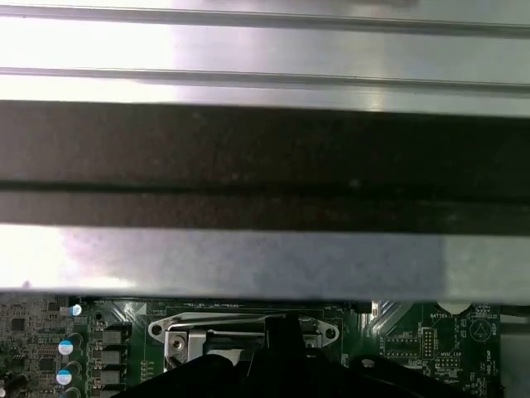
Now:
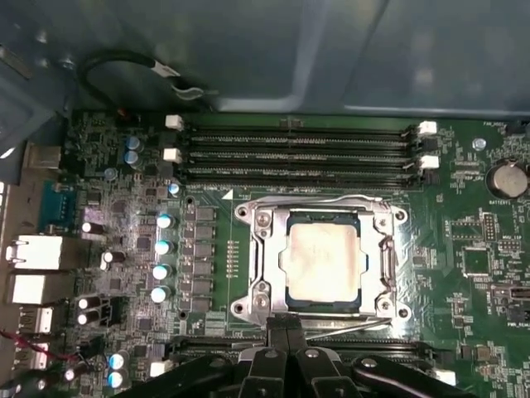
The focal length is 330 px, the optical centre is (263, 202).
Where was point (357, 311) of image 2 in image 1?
out of view
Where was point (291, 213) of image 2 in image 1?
[209, 335]
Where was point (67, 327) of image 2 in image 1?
out of view
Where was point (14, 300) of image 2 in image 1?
out of view
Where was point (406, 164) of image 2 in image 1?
hidden
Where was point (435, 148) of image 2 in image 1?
hidden
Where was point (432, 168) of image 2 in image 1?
hidden
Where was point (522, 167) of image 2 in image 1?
hidden
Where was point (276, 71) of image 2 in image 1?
hidden
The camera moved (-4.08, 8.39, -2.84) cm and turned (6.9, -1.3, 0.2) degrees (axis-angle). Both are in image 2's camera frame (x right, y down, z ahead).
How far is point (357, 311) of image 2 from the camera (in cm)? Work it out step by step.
In image 1: out of view, so can't triangulate
Depth ≈ 18.3 cm
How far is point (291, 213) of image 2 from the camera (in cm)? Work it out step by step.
In image 1: (209, 335)
Lens distortion: small
Without the rotation = (209, 335) rotated by (-6.9, 1.3, -0.2) degrees = (214, 383)
Parallax in y = 383 - 213 = 170 px
Pixels from centre = 383 - 202 = 181 px
Depth = (focal length · move down - pixels from centre · move ahead) / parallax = (330 · 8.39 - 181 · (-2.84)) / 170 = (2768.7 - (-514.04)) / 170 = 3282.74 / 170 = 19.3 cm
